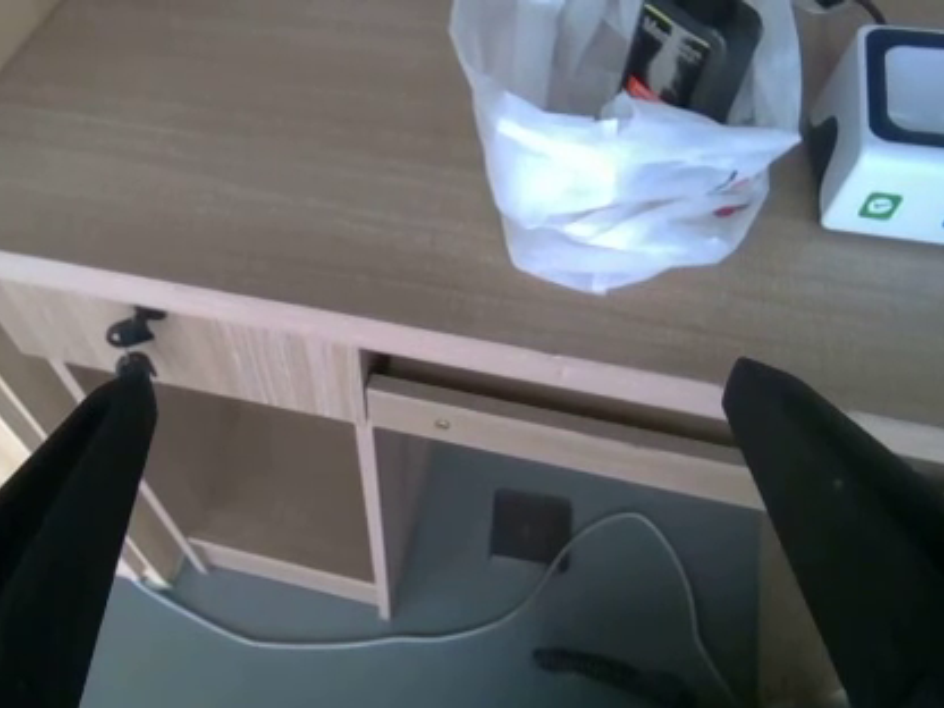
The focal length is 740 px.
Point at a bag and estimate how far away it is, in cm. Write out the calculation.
Location: (618, 137)
Opposite edges: (484, 146), (793, 146)
Size in the image = 793 - 484 = 309 px
Real size: about 16.3 cm
Depth = focal length * real size / size in the image = 740 * 16.3 / 309 = 39.0 cm
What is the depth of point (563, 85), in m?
0.515
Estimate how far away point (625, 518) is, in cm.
113.5
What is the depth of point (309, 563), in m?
1.003
